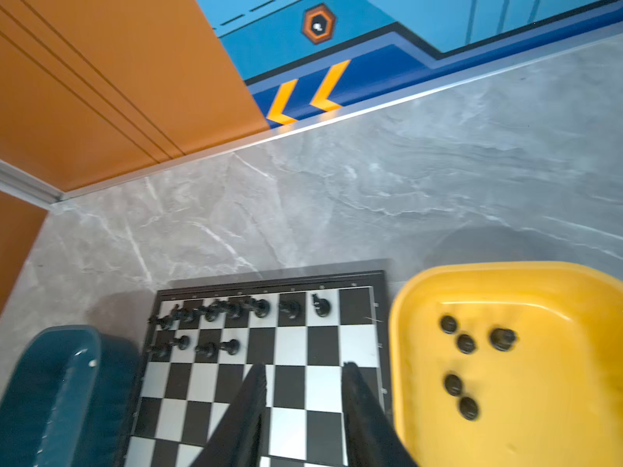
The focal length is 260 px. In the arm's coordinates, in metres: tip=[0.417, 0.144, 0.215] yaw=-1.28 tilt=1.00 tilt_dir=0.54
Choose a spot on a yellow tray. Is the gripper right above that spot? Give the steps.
Yellow tray: at (544, 423)
Spot straight below the gripper: (372, 373)
Offset right in the picture ≈ 0.128 m
Offset up in the picture ≈ -0.034 m
Picture right, in the arm's axes = (cos(yaw), sin(yaw)) = (cos(-1.28), sin(-1.28)) = (0.287, -0.958)
Picture up, in the arm's axes = (-sin(yaw), cos(yaw)) = (0.958, 0.287)
Move = offset right * picture right + offset up * picture up = 0.128 * (0.287, -0.958) + (-0.034) * (0.958, 0.287) = (0.004, -0.132) m
Goal = tip + move = (0.417, 0.144) + (0.004, -0.132) = (0.421, 0.012) m
Length of the move = sqrt(0.004^2 + (-0.132)^2) = 0.132 m
Lined up (within 0.02 m)? 0.132 >= 0.02, so no
